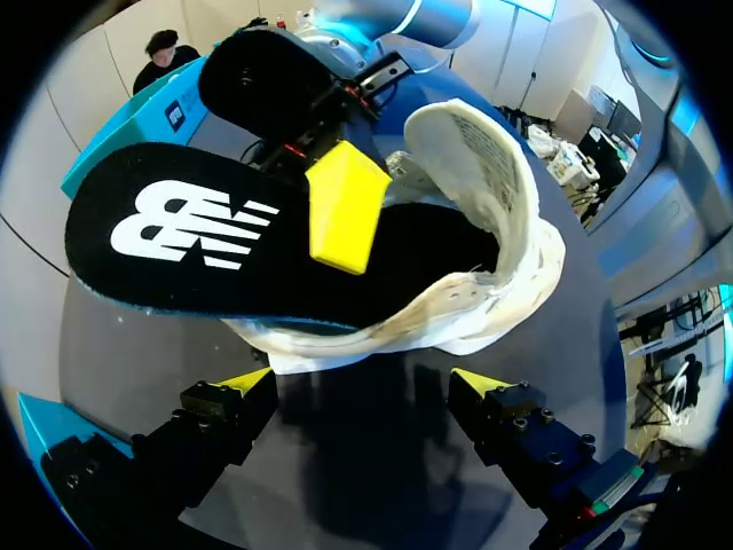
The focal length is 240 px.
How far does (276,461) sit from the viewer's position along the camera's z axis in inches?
5.94

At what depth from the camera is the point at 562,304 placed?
206 mm

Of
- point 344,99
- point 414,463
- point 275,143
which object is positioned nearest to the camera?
point 344,99

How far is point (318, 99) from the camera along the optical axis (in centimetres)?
9.9

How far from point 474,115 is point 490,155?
0.017m

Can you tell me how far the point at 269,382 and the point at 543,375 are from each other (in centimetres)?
23.9

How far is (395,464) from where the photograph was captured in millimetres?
153

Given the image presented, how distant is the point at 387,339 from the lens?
11.0cm

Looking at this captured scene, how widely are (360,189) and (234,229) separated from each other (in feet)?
0.136

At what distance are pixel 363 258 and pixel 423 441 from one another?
6.60 inches

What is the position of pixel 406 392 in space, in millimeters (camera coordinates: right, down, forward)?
(33, 89, 178)

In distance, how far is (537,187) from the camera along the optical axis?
27.7cm

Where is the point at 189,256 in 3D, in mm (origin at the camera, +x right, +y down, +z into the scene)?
(-44, -6, 49)

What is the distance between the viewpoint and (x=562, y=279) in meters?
0.219

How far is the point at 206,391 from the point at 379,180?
9.6 centimetres

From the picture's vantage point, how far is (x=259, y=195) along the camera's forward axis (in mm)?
68

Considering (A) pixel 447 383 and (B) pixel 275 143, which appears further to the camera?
(A) pixel 447 383

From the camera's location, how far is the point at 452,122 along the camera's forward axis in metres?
0.075

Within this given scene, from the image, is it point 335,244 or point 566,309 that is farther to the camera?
point 566,309

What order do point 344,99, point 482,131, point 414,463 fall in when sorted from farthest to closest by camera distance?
1. point 414,463
2. point 344,99
3. point 482,131

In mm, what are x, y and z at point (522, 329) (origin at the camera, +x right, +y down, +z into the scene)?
(155, 47, 197)

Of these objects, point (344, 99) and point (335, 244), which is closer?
point (335, 244)

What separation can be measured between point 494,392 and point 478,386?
0.011 metres
